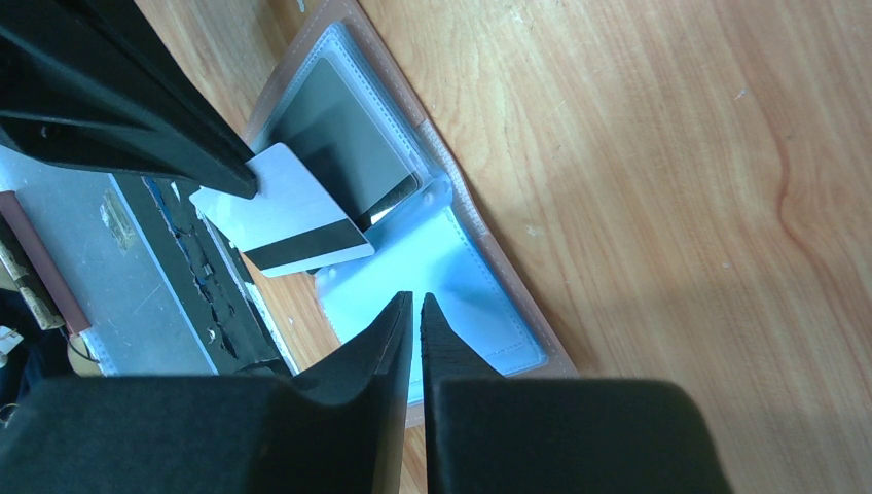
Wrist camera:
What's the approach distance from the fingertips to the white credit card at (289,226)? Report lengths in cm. 4.2 cm.
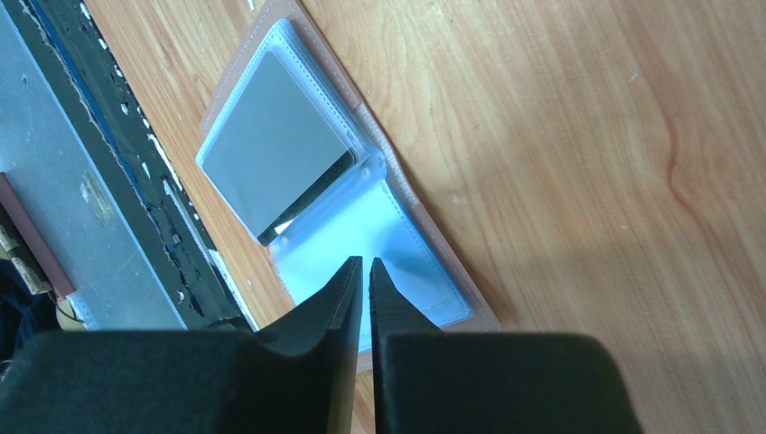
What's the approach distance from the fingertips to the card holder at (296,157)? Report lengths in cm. 4.1 cm.
